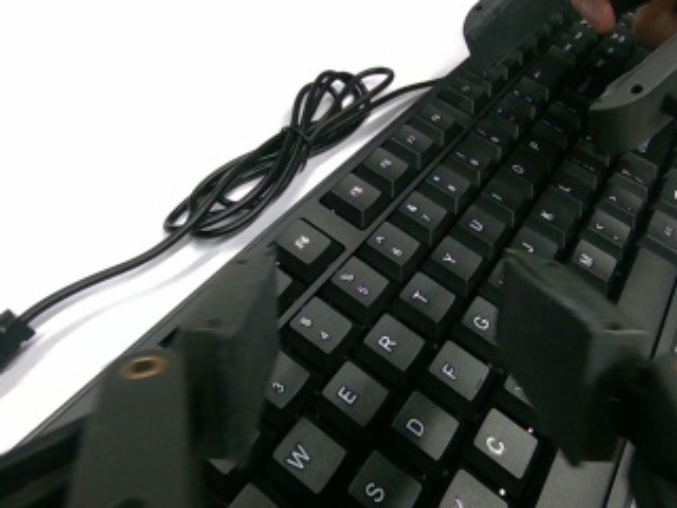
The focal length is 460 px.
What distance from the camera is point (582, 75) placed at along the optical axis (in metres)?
0.229

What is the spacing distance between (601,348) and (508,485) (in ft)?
0.215

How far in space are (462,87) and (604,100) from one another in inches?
3.48

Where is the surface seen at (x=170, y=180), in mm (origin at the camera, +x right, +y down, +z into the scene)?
(-67, -29, 185)

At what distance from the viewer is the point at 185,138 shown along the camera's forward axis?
0.201 m

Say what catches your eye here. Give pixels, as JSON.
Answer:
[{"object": "cable coil", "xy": [293, 149]}]

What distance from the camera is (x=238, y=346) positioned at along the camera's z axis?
0.224 feet

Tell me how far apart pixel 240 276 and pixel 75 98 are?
0.174 m

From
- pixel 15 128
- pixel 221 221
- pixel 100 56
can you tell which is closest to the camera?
pixel 221 221

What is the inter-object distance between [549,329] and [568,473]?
0.209 feet

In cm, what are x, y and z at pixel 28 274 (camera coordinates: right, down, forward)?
(-10.3, 0.7, 15.4)

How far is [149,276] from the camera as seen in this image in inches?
6.25

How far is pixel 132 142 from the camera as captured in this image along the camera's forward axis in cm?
19.5

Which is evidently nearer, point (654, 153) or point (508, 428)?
point (508, 428)

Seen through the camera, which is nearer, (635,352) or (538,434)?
(635,352)

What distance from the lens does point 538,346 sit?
0.262 ft

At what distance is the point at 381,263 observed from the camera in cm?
14.7

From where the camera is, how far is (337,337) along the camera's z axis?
0.422ft
